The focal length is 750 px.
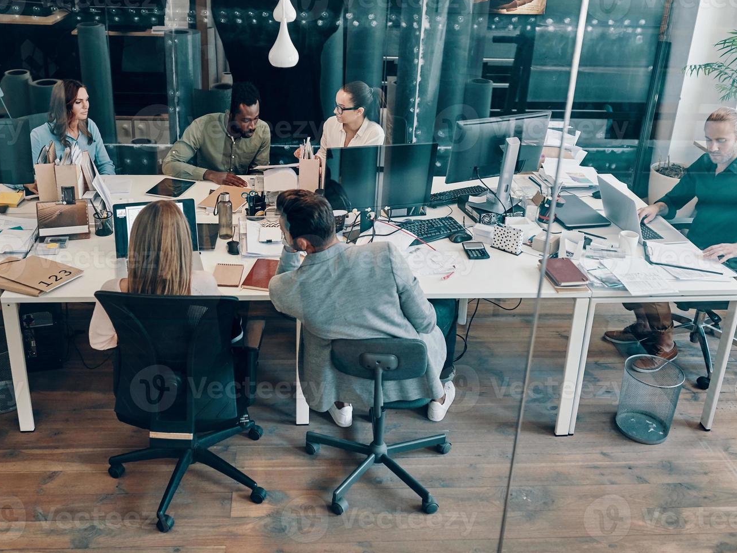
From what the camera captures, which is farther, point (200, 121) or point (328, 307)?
point (200, 121)

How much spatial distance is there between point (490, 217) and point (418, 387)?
1084 mm

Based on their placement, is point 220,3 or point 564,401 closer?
point 564,401

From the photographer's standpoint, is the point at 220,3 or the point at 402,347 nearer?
the point at 402,347

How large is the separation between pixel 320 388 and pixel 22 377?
116 centimetres

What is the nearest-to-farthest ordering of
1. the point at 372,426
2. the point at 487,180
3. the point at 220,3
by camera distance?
the point at 372,426, the point at 487,180, the point at 220,3

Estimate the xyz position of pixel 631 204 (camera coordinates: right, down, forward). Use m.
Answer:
(1.02, -0.28, 2.96)

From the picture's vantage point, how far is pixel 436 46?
4178 millimetres

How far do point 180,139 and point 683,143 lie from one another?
234 cm

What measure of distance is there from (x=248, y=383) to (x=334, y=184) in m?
0.97

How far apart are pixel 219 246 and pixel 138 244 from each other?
0.69 m

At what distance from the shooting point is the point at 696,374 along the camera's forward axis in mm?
3299

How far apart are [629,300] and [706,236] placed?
370mm

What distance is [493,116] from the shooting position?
334 cm

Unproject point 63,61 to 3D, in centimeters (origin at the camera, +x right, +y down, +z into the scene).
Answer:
(-168, -118, 404)

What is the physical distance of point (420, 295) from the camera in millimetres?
2336

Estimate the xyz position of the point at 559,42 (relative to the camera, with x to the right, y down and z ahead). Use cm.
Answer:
(73, -90, 293)

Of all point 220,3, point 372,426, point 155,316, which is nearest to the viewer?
point 155,316

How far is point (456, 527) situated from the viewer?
246 centimetres

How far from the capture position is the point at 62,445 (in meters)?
2.75

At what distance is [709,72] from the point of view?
2258 mm

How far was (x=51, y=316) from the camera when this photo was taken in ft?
10.3

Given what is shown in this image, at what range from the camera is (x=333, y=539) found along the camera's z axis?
241 centimetres
